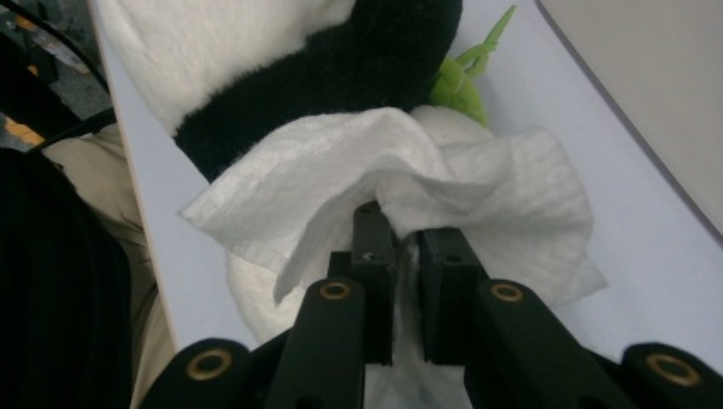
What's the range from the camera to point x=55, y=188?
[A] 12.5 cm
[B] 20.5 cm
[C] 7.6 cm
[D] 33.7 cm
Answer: D
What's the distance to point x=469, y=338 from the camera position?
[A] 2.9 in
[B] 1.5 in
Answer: A
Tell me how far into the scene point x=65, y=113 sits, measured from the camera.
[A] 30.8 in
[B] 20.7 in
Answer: B
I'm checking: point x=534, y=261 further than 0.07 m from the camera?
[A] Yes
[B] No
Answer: A
